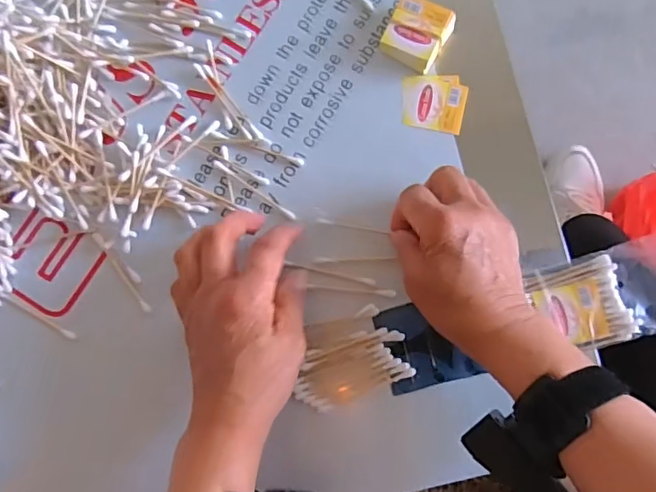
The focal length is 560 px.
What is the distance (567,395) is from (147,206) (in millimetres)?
309

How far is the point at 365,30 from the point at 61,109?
23.3cm

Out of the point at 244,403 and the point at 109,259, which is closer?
the point at 244,403

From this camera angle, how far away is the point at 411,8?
1.351 feet

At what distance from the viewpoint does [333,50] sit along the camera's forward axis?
1.430 feet

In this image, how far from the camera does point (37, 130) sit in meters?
0.43

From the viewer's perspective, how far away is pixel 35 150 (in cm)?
43.0

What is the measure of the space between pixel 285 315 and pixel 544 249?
194 millimetres

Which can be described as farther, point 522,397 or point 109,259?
point 109,259

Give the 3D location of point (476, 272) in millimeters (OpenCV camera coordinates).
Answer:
(89, 16, 323)

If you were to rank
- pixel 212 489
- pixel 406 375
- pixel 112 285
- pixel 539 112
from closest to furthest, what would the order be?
pixel 212 489
pixel 406 375
pixel 112 285
pixel 539 112

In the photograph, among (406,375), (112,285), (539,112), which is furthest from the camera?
(539,112)

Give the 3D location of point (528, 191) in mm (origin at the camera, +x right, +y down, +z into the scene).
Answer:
(150, -40, 402)

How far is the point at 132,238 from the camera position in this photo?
414 millimetres

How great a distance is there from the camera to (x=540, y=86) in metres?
0.91

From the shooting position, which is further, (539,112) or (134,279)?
(539,112)

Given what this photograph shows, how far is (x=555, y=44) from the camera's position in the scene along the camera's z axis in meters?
0.92

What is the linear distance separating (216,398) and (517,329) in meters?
0.18

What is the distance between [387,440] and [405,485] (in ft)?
0.10

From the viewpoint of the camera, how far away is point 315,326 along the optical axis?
0.39 meters

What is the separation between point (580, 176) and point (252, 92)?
551 mm

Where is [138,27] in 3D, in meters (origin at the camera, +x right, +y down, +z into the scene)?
(-0.145, -0.170, 0.455)

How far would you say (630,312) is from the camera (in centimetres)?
35.5
